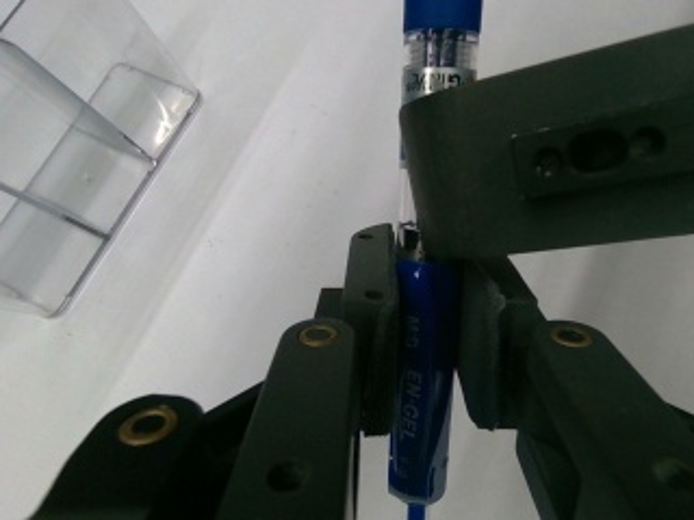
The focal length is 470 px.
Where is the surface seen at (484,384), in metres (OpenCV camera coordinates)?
(0.024, 0.022, 0.080)

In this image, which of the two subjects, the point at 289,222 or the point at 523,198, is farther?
the point at 289,222

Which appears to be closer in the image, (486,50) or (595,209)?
(595,209)

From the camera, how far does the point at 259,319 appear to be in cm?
20.2

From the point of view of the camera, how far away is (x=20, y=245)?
0.625 feet

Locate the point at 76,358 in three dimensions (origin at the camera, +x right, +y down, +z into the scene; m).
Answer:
(-0.116, 0.043, 0.213)

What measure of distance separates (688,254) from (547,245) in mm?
154

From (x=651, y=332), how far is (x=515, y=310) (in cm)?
12.7

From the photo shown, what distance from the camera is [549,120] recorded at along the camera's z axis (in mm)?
57

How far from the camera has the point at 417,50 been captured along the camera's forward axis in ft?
0.281

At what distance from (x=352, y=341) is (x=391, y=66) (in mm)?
186

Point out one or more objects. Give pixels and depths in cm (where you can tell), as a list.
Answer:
- clear plastic organiser [61,183]
- blue gel pen [423,369]: 9.5 cm

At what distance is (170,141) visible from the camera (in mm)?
236

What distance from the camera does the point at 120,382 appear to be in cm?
20.6

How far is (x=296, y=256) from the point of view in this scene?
20.6 centimetres

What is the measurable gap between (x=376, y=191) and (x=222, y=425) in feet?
0.497

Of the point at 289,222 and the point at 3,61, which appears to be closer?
the point at 3,61

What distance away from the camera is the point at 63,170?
0.628ft
